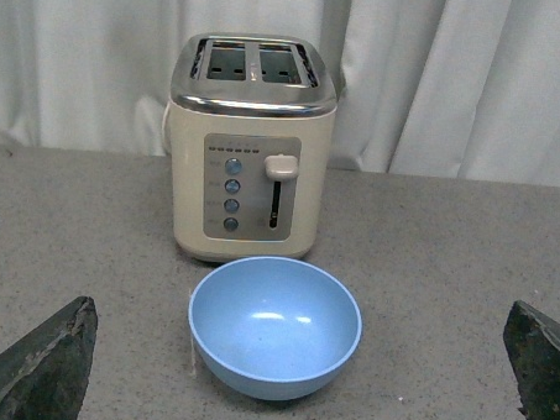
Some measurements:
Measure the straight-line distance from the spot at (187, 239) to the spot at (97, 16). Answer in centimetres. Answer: 34.0 centimetres
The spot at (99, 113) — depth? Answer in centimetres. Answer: 69.5 centimetres
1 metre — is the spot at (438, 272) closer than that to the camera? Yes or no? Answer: yes
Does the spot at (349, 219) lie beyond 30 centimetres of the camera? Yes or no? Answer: yes
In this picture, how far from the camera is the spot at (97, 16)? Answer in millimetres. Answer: 627 millimetres
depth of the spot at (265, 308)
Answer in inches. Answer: 17.7 inches
